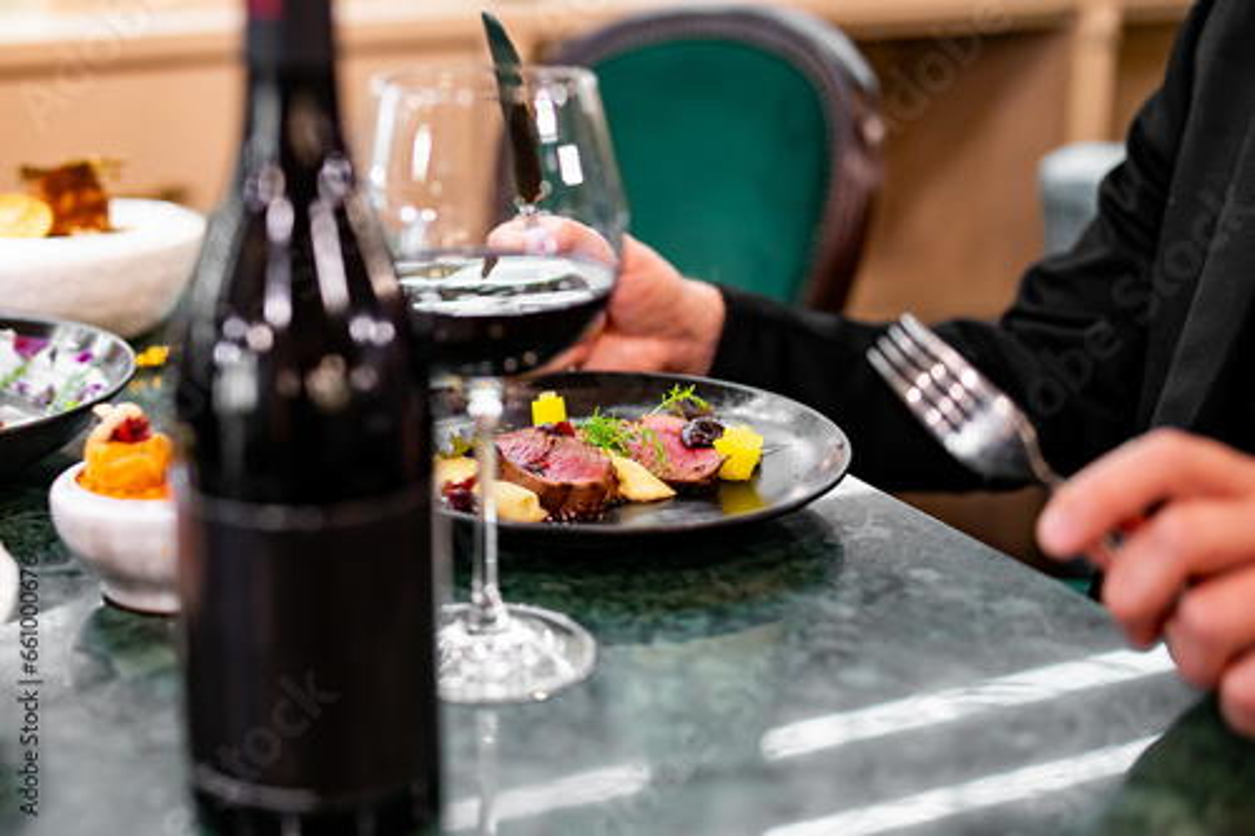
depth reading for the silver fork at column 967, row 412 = 36.1 in
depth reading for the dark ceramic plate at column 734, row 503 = 38.7 in
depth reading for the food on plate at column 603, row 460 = 38.7 in
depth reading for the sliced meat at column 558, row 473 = 38.3 in
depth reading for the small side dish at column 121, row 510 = 33.9 in
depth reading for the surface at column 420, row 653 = 28.7 in
